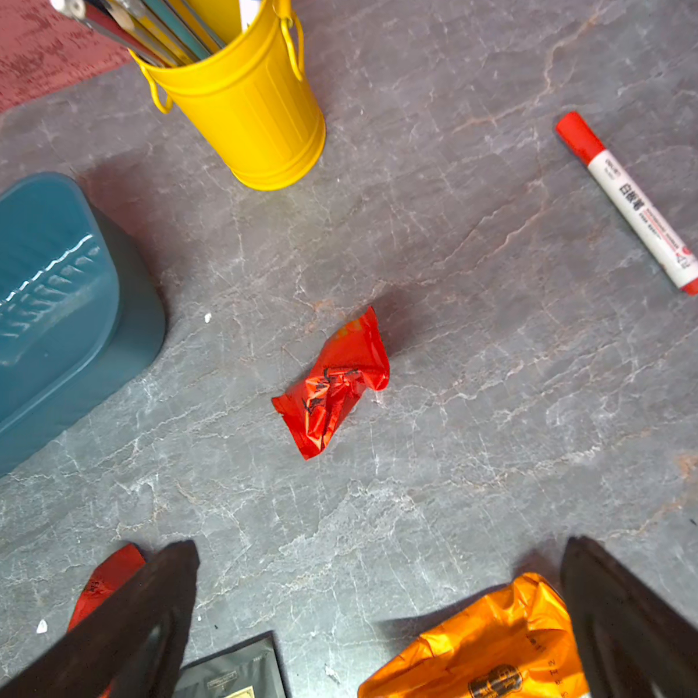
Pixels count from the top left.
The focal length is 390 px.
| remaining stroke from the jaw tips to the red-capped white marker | 8.3 inches. |
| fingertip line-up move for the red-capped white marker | Right: 6.7 inches / up: 2.0 inches. |
